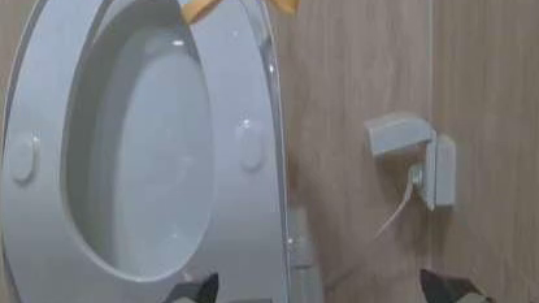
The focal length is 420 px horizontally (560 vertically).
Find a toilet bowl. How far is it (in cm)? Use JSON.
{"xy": [143, 182], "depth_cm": 61.6}
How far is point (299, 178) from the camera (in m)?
0.91
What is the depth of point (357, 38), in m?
0.88
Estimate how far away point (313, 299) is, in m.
0.72
